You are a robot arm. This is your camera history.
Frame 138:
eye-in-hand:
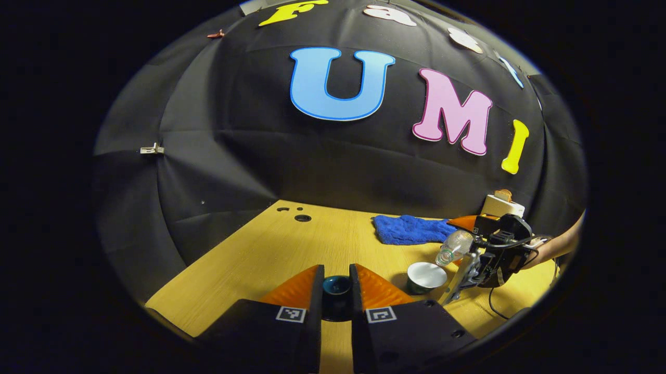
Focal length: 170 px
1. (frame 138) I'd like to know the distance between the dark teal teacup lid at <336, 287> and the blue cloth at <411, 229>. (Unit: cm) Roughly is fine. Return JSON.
{"estimate_cm": 46}
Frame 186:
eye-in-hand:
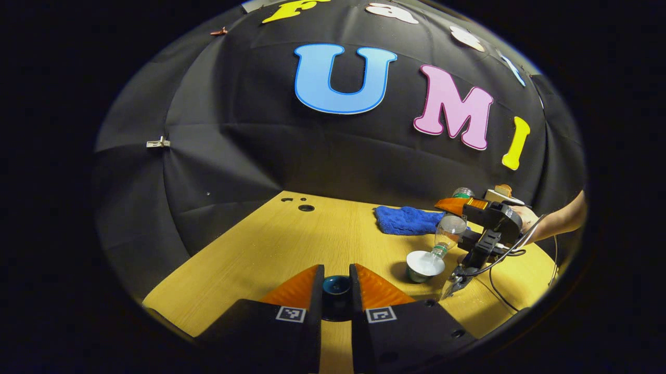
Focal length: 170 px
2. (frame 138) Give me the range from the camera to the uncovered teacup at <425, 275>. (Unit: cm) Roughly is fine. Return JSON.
{"estimate_cm": 24}
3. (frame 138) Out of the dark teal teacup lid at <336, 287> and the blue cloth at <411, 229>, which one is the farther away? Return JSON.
{"estimate": "blue cloth"}
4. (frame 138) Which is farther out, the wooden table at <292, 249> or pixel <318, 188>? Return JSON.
{"estimate": "pixel <318, 188>"}
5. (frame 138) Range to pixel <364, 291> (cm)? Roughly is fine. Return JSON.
{"estimate_cm": 9}
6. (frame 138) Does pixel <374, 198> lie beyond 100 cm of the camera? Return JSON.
{"estimate": false}
